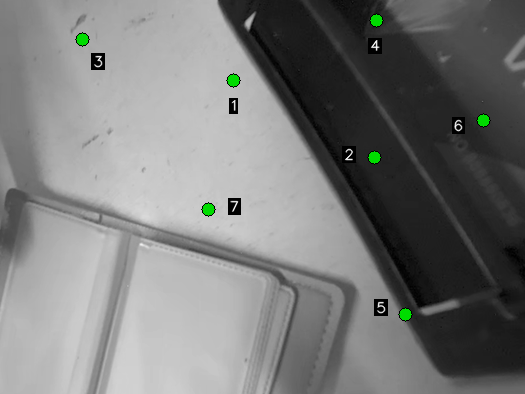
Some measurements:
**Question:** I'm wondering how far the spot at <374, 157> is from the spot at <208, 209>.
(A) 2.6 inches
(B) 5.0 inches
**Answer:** (A)

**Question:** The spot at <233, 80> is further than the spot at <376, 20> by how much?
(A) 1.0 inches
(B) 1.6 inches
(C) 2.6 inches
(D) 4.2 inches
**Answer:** (A)

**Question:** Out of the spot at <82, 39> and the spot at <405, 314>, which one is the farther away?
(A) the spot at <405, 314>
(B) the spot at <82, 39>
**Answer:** (B)

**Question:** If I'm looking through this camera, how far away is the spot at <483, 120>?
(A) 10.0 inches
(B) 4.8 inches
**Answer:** (B)

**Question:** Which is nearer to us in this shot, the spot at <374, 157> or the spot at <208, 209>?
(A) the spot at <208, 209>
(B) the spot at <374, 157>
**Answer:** (B)

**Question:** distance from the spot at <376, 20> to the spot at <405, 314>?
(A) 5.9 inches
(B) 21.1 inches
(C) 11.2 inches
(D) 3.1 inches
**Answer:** (D)

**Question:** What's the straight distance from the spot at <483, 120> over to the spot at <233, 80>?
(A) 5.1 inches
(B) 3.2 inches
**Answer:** (B)

